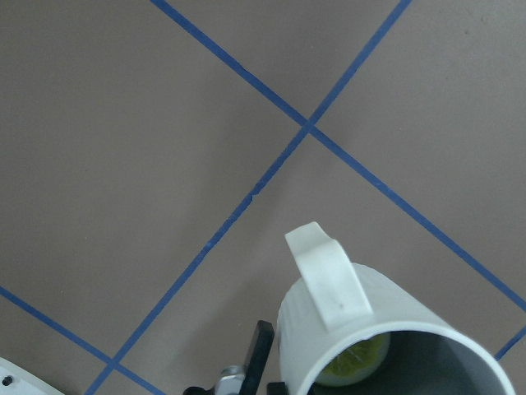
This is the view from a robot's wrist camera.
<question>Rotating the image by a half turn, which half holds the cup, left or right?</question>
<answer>Left.</answer>
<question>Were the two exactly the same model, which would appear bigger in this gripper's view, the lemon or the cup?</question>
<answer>The cup.</answer>
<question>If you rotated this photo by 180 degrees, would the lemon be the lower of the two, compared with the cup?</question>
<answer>No.</answer>
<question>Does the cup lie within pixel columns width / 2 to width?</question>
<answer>Yes.</answer>
